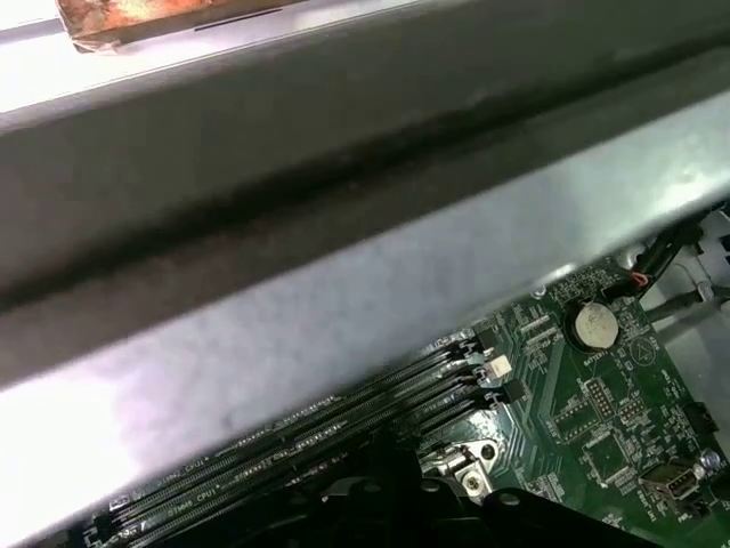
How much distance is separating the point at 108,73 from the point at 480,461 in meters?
0.233

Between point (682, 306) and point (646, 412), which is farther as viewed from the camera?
point (682, 306)

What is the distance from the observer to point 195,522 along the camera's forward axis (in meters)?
0.152

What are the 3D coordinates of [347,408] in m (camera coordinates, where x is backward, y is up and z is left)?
(-0.168, -0.048, 0.006)

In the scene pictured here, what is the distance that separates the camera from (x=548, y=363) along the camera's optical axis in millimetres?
188

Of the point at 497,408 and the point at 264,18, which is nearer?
the point at 497,408

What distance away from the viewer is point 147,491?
5.97 inches

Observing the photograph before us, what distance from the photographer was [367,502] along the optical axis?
3.94 inches

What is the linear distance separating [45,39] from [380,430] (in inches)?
8.96

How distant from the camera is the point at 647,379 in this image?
19.5 cm

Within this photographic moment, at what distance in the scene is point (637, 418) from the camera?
0.623 feet

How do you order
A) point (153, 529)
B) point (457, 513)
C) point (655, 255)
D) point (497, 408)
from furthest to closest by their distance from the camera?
point (655, 255)
point (497, 408)
point (153, 529)
point (457, 513)

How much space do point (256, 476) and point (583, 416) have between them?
0.434 feet

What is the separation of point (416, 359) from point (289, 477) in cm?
6.4

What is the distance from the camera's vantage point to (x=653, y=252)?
0.221m

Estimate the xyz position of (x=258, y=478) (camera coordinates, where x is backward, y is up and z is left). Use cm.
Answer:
(-15.8, -7.0, 3.7)

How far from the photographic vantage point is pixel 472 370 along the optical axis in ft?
0.566

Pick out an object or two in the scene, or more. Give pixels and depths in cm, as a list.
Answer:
- coin battery (593, 325): 18.9 cm
